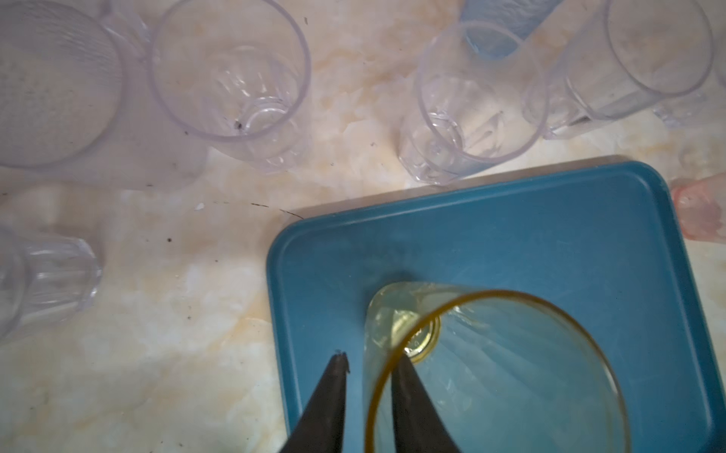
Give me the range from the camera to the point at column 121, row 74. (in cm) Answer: 12.1 cm
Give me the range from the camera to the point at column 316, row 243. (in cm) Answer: 21.5 cm
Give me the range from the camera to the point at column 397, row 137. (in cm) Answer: 23.7 cm
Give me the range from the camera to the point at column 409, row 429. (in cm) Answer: 6.2 cm
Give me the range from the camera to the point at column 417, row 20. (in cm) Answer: 25.1 cm
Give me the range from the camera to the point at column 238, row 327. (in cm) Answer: 20.5 cm
